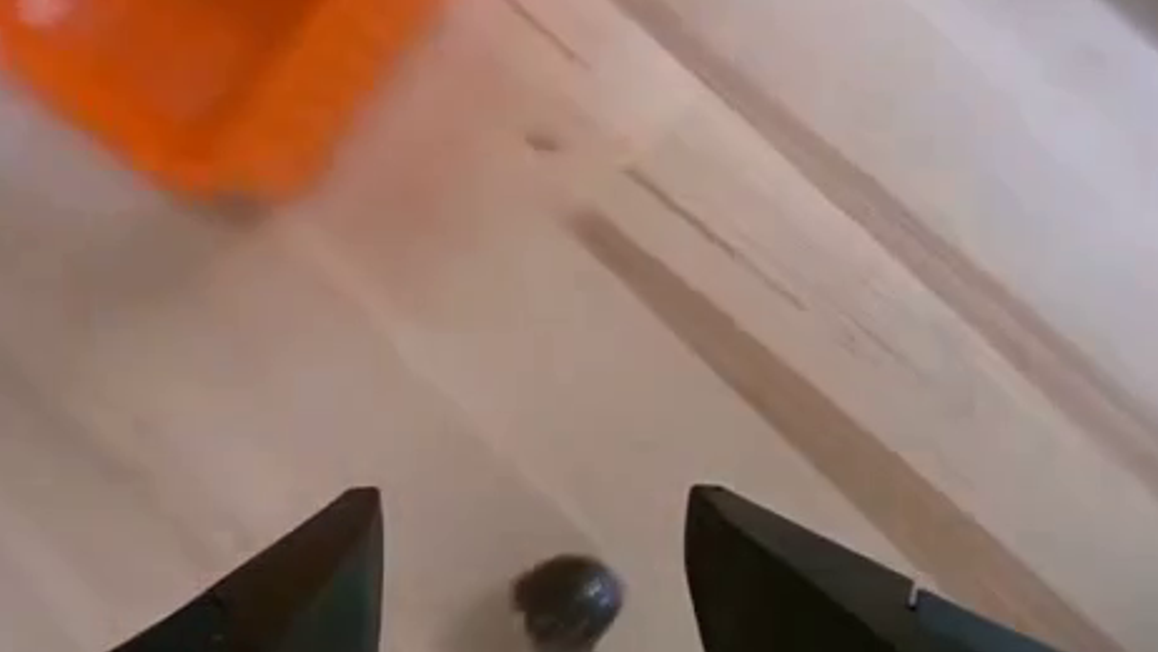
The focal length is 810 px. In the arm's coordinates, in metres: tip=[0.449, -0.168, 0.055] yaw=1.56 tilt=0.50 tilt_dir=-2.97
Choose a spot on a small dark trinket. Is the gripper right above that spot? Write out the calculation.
Small dark trinket: at (567, 605)
Spot straight below the gripper: (548, 506)
Offset right in the image: about 0.003 m
Offset up in the image: about -0.020 m
Image right, in the arm's axes = (cos(yaw), sin(yaw)) = (cos(1.56), sin(1.56)) = (0.011, 1.000)
Image up, in the arm's axes = (-sin(yaw), cos(yaw)) = (-1.000, 0.011)
Move = offset right * image right + offset up * image up = 0.003 * (0.011, 1.000) + (-0.020) * (-1.000, 0.011) = (0.020, 0.003) m
Goal = tip + move = (0.449, -0.168) + (0.020, 0.003) = (0.469, -0.165) m
Distance to move = sqrt(0.020^2 + 0.003^2) = 0.02022 m
Lined up (within 0.02 m)? 0.02022 >= 0.02, so no
